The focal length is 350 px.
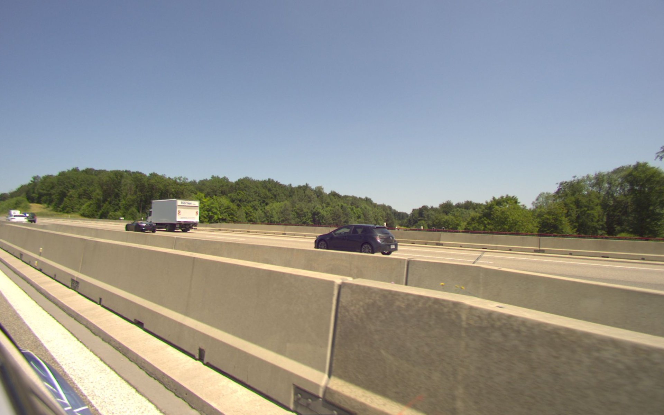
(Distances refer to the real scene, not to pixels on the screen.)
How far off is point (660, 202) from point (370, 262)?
88312mm

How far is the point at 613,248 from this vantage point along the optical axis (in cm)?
1786

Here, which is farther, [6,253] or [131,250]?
[6,253]

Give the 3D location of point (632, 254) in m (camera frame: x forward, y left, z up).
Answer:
(17.34, -15.35, -2.33)

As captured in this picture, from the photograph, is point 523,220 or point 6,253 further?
point 523,220

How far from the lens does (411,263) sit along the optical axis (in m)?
13.7

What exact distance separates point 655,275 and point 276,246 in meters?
17.3

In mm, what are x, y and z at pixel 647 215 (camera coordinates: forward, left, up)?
(71932, -66951, -1901)

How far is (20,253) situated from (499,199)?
64.5 metres

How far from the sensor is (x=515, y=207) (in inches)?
2057

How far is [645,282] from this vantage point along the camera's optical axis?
34.8 ft

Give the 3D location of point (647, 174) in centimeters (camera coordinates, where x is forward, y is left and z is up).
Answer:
(7051, -6552, 639)

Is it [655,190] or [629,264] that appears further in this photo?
[655,190]

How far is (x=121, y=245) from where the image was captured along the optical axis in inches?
399

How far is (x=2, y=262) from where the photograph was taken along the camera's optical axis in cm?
1001

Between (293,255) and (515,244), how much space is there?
45.9 feet

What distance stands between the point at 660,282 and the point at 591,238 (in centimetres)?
950

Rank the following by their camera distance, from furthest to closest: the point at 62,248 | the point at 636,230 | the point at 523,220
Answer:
the point at 636,230, the point at 523,220, the point at 62,248

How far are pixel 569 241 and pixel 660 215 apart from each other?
75.6m

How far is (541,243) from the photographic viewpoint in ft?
65.6

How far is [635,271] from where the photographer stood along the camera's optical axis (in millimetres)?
13721

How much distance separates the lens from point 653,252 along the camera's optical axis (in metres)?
16.9

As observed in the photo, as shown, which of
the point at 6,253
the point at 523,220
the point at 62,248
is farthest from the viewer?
the point at 523,220
